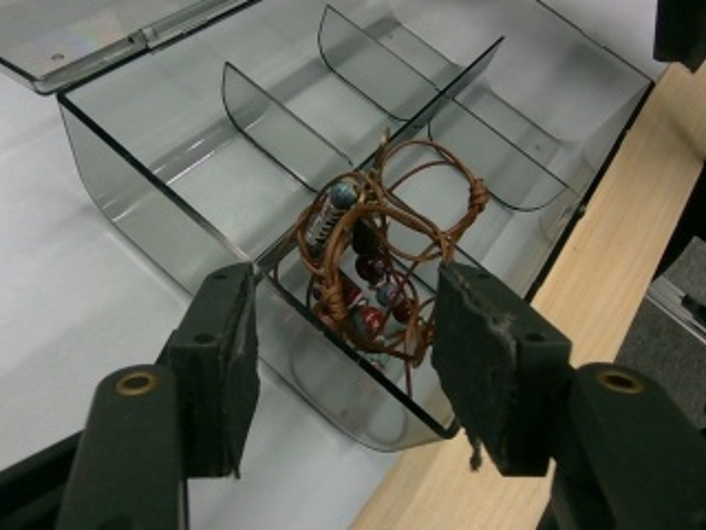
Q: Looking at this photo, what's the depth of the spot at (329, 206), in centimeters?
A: 13.1 cm.
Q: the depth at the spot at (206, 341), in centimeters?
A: 6.5 cm.
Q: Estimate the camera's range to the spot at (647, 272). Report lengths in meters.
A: 0.240 m.
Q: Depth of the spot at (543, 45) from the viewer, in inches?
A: 8.3 in.
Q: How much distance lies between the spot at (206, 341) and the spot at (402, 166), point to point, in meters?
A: 0.143 m.
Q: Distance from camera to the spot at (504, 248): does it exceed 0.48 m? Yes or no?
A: No.
